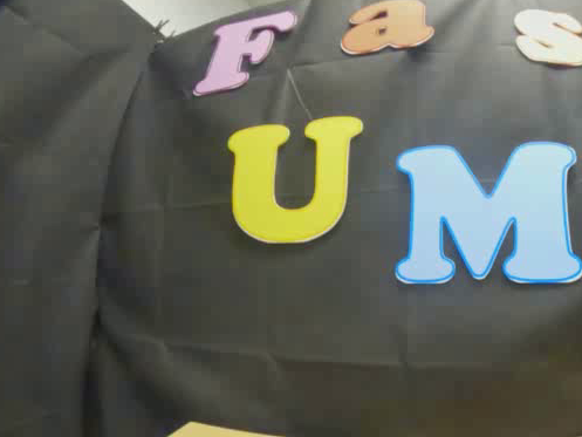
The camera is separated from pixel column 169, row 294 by 91.0 cm.
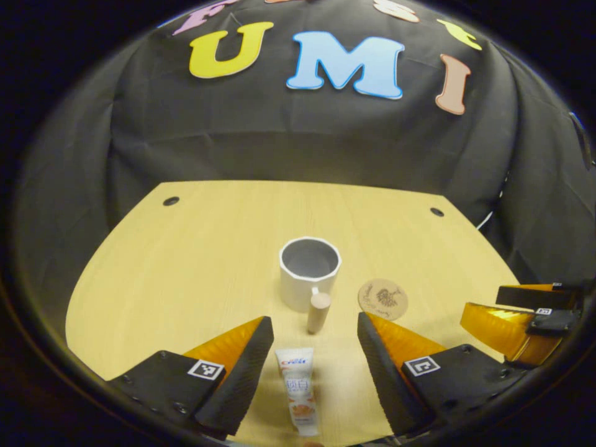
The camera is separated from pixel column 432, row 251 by 33.6 cm.
